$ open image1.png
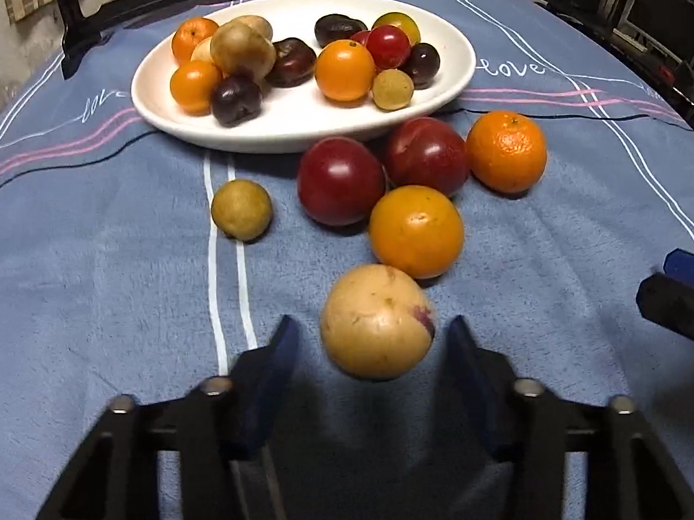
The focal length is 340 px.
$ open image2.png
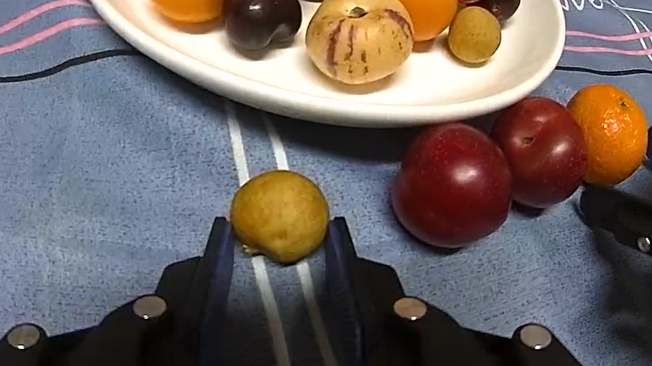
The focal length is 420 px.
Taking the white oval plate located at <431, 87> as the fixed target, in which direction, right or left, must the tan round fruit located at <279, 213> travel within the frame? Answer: right
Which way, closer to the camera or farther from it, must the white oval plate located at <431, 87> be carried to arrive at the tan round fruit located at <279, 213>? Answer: closer
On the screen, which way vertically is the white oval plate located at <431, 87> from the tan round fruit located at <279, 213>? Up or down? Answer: up
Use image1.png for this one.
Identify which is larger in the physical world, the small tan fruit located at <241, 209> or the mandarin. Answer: mandarin
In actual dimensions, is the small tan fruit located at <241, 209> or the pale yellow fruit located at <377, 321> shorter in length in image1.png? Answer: small tan fruit
